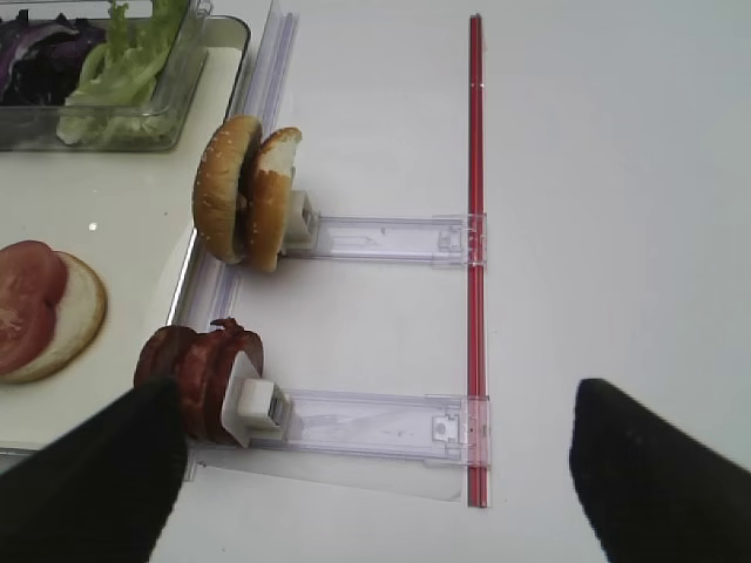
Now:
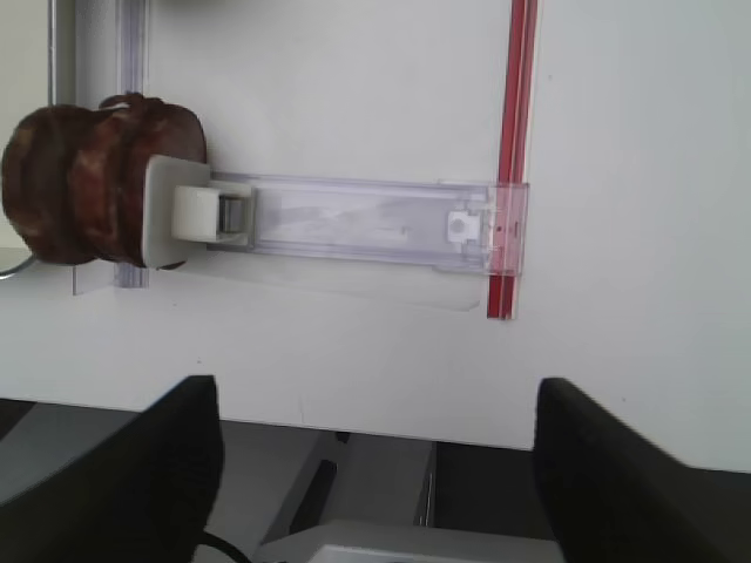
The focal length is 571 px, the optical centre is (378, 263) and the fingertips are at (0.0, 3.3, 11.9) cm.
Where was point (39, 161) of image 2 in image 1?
[164, 353]
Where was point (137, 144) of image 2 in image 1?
[230, 345]
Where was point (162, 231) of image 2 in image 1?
[233, 407]
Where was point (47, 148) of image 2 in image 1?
[169, 348]
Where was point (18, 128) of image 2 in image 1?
[157, 331]
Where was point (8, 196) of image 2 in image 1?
[141, 370]
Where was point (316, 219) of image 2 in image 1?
[335, 424]
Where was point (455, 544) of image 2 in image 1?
out of view
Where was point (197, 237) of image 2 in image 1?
[256, 414]
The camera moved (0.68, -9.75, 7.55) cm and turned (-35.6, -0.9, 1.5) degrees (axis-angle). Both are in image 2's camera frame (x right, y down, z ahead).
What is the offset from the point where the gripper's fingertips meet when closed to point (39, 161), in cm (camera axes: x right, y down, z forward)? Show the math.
Same point in image 1: (164, 353)
Lens distortion: small
Without the rotation = (164, 353) rotated by (35.6, 0.9, -1.5) degrees = (151, -16)
Shift in y = -16 - 161 = -177 px
Pixels from centre = -16 - 263 = -279 px
Depth = (focal length × move down - pixels from centre × move ahead) / shift = (571 × (-9.75) - (-279) × 7.55) / (-177) = (-5567.25 - (-2106.45)) / (-177) = -3460.8 / (-177) = 19.6 cm
Right of the camera ≈ -11.5 cm
Down from the camera ≈ -3.5 cm
Offset = (right, down, depth) - fingertips = (-11.5, -3.5, 19.6) - (0.0, 3.3, 11.9) = (-11.5, -6.8, 7.7) cm
Is that point where the fingertips would close? no
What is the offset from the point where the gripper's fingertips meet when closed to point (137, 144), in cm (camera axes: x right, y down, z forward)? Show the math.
Same point in image 1: (230, 345)
Lens distortion: small
Without the rotation = (230, 345) rotated by (35.6, 0.9, -1.5) degrees = (221, -28)
Shift in y = -28 - 144 = -172 px
Pixels from centre = -28 - 263 = -291 px
Depth = (focal length × move down - pixels from centre × move ahead) / shift = (571 × (-9.75) - (-291) × 7.55) / (-172) = (-5567.25 - (-2197.05)) / (-172) = -3370.2 / (-172) = 19.6 cm
Right of the camera = (x - centre x) × depth / focal length = (137 - 378) × 19.6 / 571 = -8.3 cm
Down from the camera = (y - centre y) × depth / focal length = (144 - 263) × 19.6 / 571 = -4.1 cm
Offset = (right, down, depth) - fingertips = (-8.3, -4.1, 19.6) - (0.0, 3.3, 11.9) = (-8.3, -7.4, 7.7) cm
Is that point where the fingertips would close? no
